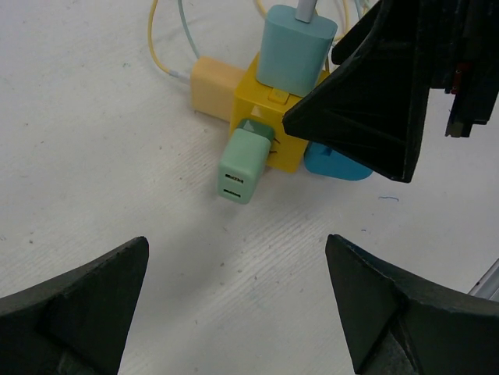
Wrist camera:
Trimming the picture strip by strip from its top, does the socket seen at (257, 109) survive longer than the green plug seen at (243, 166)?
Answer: no
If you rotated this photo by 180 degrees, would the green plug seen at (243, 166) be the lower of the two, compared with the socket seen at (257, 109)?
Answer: no
